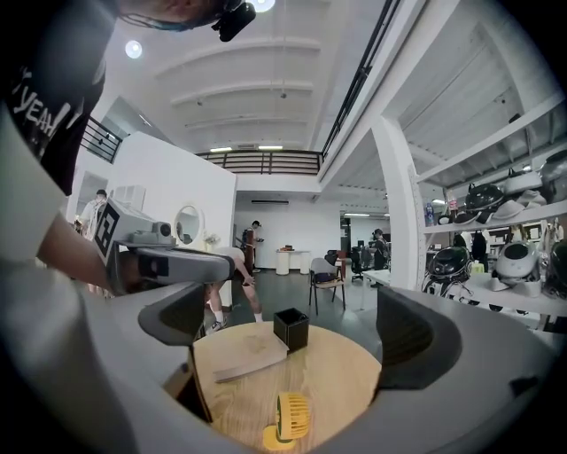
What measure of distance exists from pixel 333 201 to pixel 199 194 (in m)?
4.352

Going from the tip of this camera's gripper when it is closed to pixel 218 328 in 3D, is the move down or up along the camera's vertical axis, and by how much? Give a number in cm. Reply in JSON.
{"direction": "down", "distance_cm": 123.8}

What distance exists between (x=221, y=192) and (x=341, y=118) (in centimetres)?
292.1

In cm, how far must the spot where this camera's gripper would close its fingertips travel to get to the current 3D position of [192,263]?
8.4

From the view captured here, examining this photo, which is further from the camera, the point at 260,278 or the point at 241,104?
the point at 241,104

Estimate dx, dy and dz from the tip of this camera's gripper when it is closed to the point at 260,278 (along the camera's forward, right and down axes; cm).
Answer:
(344.1, -68.3, 150.5)

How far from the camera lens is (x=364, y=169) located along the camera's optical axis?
267.7 cm

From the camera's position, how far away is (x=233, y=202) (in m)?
1.954

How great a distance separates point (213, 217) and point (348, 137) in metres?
2.444

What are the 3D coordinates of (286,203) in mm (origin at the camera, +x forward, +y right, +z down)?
(4442, 66, -668)

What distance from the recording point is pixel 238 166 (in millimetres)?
3715

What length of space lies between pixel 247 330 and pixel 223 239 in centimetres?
161.1

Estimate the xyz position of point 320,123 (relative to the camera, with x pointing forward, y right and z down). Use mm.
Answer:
(3971, 1251, -3502)

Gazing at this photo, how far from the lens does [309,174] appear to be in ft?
12.287

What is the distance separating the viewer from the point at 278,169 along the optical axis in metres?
3.717

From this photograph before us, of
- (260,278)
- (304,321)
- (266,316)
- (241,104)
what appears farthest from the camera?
(241,104)

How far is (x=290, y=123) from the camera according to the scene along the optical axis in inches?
203.29

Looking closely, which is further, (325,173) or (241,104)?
(241,104)

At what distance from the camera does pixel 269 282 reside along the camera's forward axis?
3330 millimetres

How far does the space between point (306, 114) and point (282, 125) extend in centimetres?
124.0

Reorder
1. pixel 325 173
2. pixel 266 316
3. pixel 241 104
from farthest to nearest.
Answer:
1. pixel 241 104
2. pixel 325 173
3. pixel 266 316

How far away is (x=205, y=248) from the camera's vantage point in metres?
1.760

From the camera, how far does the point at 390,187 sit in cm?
107.9

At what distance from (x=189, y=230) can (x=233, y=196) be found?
2.900ft

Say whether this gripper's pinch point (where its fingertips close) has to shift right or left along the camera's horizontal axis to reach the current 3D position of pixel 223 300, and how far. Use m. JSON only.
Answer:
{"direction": "left", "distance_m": 0.897}

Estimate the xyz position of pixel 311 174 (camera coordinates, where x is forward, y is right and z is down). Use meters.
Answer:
(3.747, 0.786, -1.444)

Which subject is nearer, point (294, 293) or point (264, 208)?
point (294, 293)
